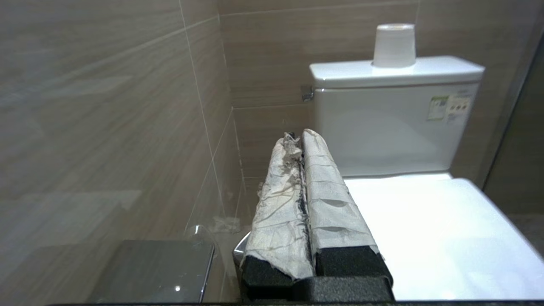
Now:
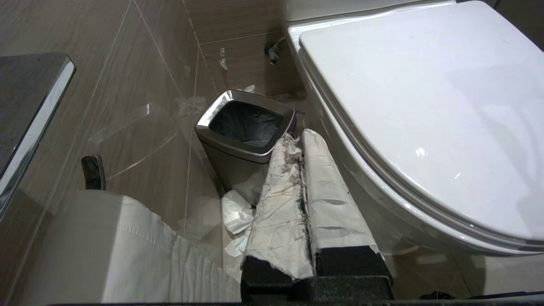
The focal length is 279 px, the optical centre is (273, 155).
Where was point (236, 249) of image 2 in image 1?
out of view
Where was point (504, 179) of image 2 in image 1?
out of view
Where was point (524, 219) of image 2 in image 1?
out of view
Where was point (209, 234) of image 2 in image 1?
out of view
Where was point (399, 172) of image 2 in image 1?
out of view
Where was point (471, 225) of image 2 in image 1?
out of view
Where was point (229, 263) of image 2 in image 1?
out of view
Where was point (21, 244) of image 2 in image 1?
out of view
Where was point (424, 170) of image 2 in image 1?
out of view
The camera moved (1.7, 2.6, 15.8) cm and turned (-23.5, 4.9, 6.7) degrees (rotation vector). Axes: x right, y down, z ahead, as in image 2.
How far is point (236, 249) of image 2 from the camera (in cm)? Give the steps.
Same point in image 1: out of view, so can't triangulate
Depth by eye ≈ 84.8 cm
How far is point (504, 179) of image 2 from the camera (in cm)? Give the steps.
Same point in image 1: out of view, so can't triangulate
Depth by eye ≈ 38.1 cm
